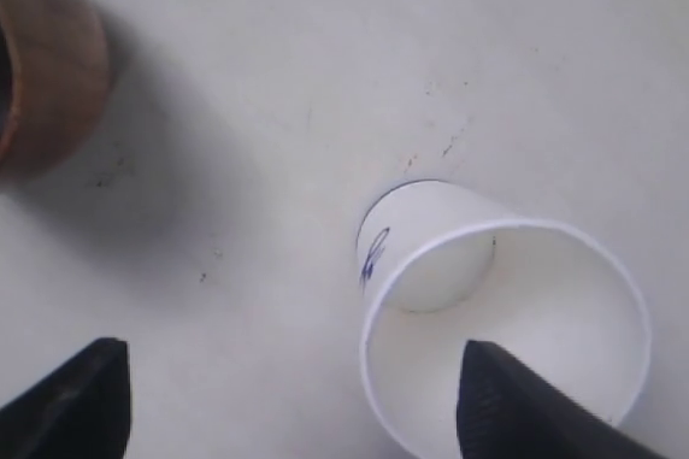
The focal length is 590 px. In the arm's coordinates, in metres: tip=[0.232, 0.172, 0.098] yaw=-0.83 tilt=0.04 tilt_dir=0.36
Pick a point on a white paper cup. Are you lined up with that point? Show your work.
White paper cup: pixel (457, 269)
Going straight down, the gripper lands at: (292, 214)
Gap right in the picture ≈ 0.062 m
Gap up in the picture ≈ -0.018 m
Picture right, in the arm's axes = (cos(yaw), sin(yaw)) = (cos(-0.83), sin(-0.83)) = (0.675, -0.738)
Picture up, in the arm's axes = (-sin(yaw), cos(yaw)) = (0.738, 0.675)
Move = gap right × picture right + gap up × picture up = 0.062 × (0.675, -0.738) + (-0.018) × (0.738, 0.675) = (0.029, -0.058) m
Goal = tip + move = (0.232, 0.172) + (0.029, -0.058) = (0.261, 0.114) m
Length of the move = √(0.029² + (-0.058)²) = 0.065 m
Lined up (within 0.02 m)? 0.065 ≥ 0.02, so no
